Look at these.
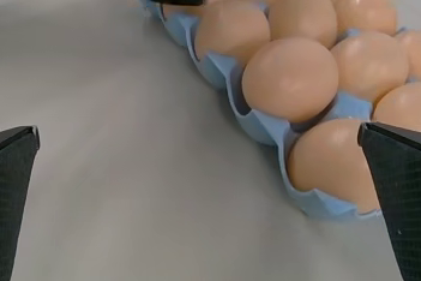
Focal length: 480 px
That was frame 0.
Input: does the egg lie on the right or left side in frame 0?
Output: Right.
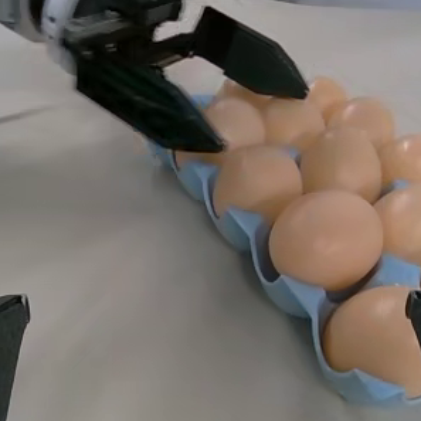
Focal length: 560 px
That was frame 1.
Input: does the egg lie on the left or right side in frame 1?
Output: Right.
